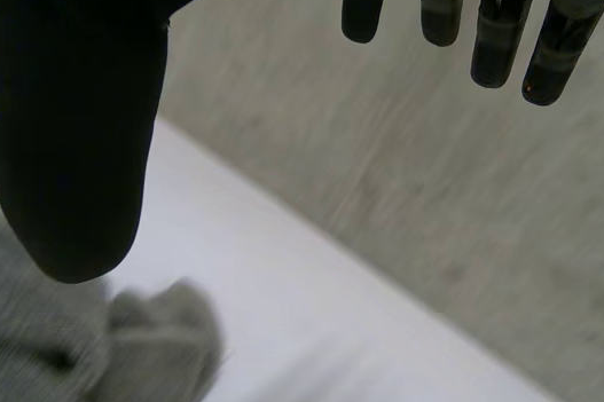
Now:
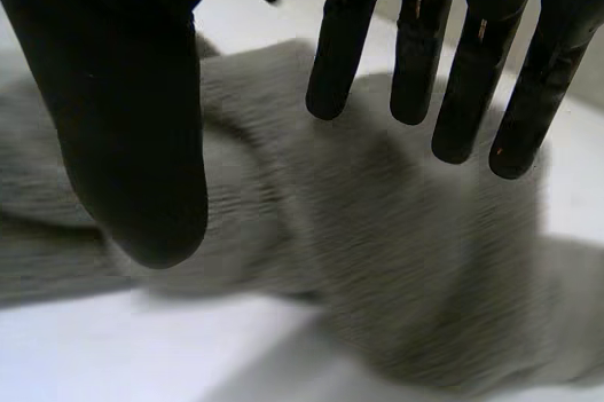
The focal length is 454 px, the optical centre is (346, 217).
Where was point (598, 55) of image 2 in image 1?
[396, 234]
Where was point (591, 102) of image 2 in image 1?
[389, 274]
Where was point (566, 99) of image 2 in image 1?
[366, 269]
